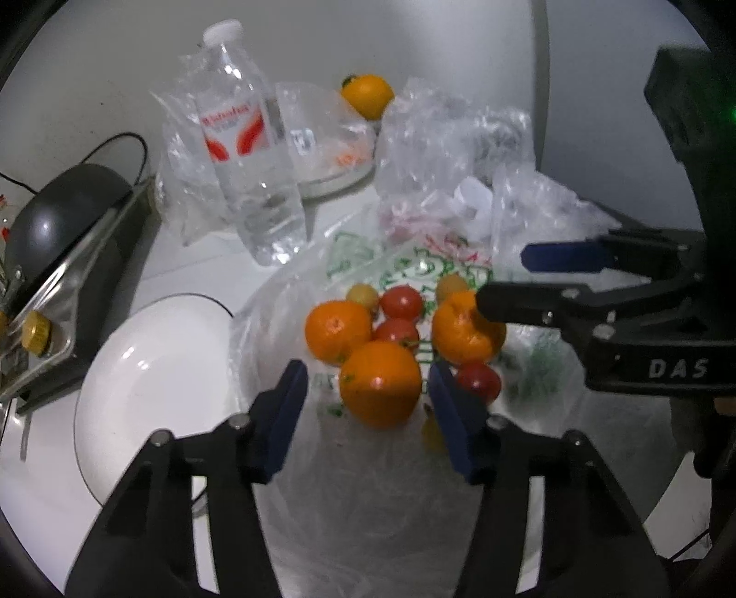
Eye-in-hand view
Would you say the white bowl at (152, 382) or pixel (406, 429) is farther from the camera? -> The white bowl at (152, 382).
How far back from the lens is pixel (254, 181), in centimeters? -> 19.6 cm.
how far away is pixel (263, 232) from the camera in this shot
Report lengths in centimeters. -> 23.1 cm.
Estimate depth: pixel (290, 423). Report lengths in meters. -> 0.090 m.
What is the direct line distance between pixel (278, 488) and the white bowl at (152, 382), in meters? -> 0.133 m.
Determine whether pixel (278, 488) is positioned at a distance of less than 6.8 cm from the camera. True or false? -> False.
